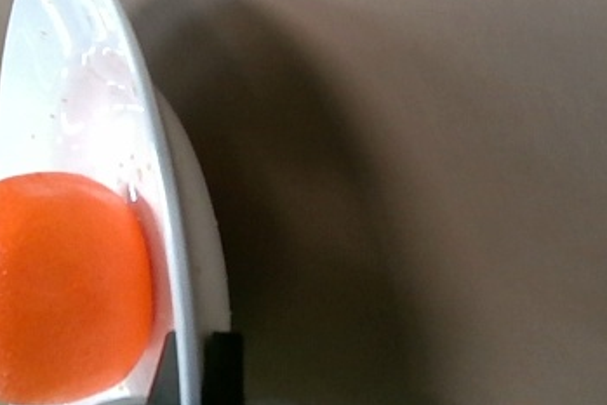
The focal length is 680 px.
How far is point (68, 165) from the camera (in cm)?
26.5
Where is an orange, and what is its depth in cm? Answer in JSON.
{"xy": [49, 252], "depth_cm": 19.1}
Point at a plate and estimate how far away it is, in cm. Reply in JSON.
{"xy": [80, 108], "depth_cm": 25.3}
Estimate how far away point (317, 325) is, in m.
0.188
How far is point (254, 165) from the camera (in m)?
0.207
